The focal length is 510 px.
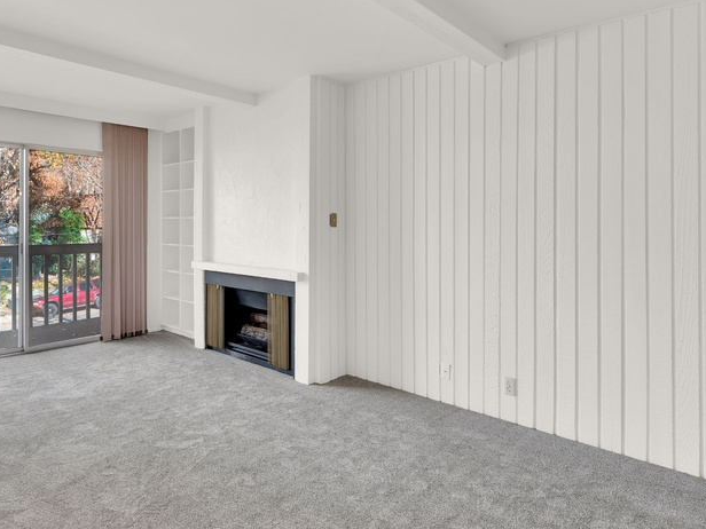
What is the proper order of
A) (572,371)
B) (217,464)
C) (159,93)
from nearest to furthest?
(217,464)
(572,371)
(159,93)

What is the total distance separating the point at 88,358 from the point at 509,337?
11.2ft

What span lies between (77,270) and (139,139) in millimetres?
1537

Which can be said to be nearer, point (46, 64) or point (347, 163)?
point (46, 64)

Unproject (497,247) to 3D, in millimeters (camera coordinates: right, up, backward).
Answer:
(885, 121, -3482)

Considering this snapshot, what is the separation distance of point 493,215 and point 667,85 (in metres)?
1.10

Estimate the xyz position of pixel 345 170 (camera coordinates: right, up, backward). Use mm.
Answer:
(-82, 779, -4193)

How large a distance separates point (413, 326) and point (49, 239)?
3.54 metres

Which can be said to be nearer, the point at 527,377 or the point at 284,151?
the point at 527,377

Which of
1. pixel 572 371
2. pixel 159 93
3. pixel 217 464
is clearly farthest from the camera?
pixel 159 93

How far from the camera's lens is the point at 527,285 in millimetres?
3396

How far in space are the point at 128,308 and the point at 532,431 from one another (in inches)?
152

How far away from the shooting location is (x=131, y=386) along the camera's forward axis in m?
3.71

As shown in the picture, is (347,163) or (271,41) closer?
(271,41)

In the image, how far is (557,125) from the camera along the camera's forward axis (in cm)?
323

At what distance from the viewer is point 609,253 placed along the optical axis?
123 inches

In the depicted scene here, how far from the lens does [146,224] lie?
17.5ft

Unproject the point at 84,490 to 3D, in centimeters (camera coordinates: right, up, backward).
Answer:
(-126, -105, -230)

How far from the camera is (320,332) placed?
13.3 ft

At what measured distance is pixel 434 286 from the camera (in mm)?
3777

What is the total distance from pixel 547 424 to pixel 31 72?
4160 mm

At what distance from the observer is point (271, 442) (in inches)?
117

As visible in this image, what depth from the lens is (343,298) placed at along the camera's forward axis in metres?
4.26
